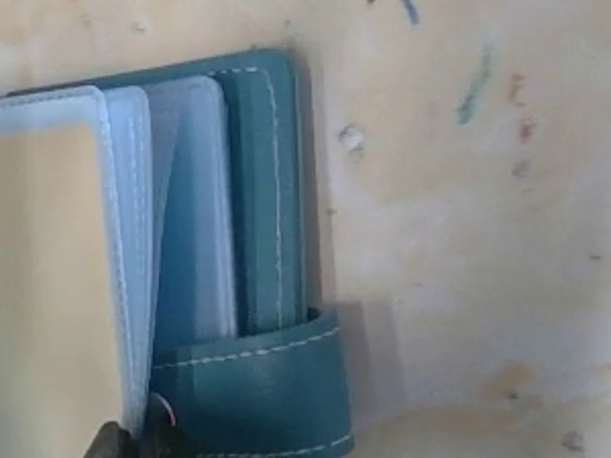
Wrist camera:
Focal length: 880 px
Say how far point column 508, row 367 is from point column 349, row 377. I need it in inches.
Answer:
1.0 inches
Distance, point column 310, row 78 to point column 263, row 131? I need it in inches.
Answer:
0.4 inches
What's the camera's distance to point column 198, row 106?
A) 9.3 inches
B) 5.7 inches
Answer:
B
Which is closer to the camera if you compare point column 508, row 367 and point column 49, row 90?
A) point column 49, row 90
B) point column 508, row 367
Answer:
B
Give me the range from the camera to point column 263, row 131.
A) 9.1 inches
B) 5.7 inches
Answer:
B
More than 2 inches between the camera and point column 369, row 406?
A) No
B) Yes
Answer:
B
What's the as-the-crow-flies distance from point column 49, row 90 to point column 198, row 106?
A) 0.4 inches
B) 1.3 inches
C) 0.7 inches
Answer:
B
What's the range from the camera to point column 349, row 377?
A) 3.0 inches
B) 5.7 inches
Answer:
B
